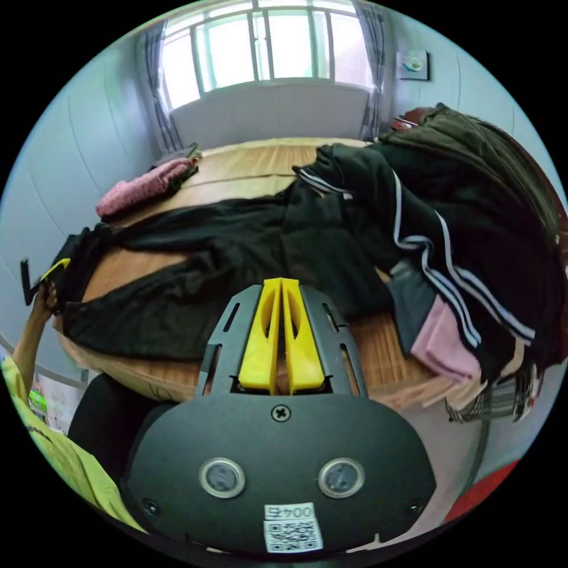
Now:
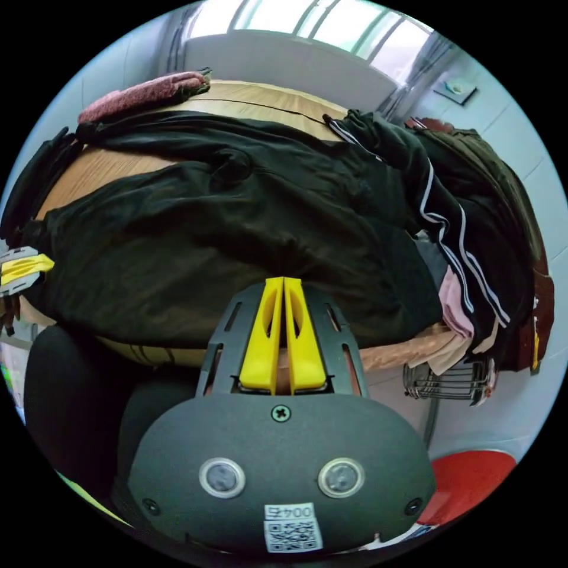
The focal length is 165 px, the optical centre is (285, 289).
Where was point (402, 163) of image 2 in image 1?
[370, 190]
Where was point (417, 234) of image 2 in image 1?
[392, 270]
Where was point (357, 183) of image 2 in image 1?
[305, 248]
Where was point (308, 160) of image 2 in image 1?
[257, 243]
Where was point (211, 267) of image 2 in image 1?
[185, 355]
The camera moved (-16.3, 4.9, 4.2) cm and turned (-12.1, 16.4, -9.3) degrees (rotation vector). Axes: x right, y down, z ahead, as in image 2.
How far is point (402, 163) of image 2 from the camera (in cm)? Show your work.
Same point in image 1: (370, 190)
Lens distortion: too large to triangulate
Depth ≈ 31.0 cm
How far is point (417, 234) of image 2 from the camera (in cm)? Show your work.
Same point in image 1: (392, 270)
Lens distortion: too large to triangulate
Depth ≈ 29.2 cm
